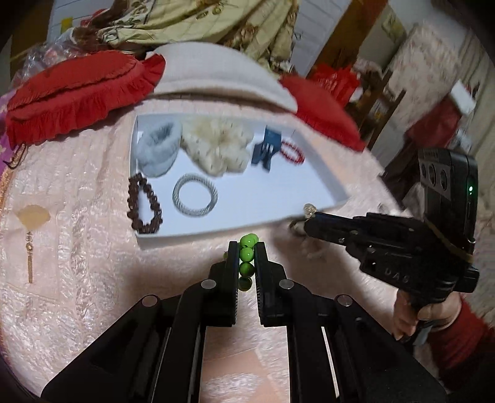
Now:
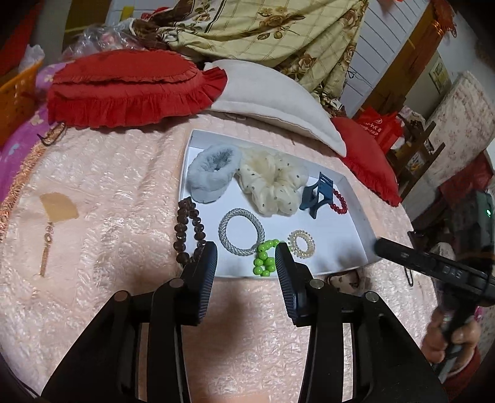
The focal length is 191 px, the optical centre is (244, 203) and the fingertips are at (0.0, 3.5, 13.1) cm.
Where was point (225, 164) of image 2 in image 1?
[168, 137]
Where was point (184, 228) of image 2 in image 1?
[134, 198]
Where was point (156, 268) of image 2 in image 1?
[121, 243]
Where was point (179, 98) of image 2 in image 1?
[121, 90]
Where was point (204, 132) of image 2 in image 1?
[147, 115]
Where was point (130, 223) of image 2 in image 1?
[93, 210]
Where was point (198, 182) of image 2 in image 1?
[146, 158]
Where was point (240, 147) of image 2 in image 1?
[183, 119]
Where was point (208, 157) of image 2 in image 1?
[151, 134]
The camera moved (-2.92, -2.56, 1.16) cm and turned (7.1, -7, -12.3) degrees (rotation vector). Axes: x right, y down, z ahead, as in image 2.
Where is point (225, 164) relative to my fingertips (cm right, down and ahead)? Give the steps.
In image 1: (168, 137)
Lens distortion: too large to triangulate
Depth ≈ 22.1 cm
Right of the camera = (x − centre x) × depth ÷ focal length = (225 − 244) × 22.1 ÷ 191 = -2.2 cm
Down from the camera = (y − centre y) × depth ÷ focal length = (164 − 203) × 22.1 ÷ 191 = -4.5 cm
From the fingertips = (right, down, depth) − fingertips = (-2.2, -4.5, 22.1) − (0.0, 3.5, 13.1) = (-2.2, -8.0, 9.0) cm
Would closing now pinch that exact spot? no
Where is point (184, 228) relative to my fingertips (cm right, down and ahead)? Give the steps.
In image 1: (134, 198)
Lens distortion: too large to triangulate
Depth ≈ 15.9 cm
Right of the camera ≈ -5.3 cm
Down from the camera ≈ 2.2 cm
From the fingertips = (right, down, depth) − fingertips = (-5.3, 2.2, 15.9) − (0.0, 3.5, 13.1) = (-5.3, -1.3, 2.8) cm
Would closing now pinch that exact spot? no
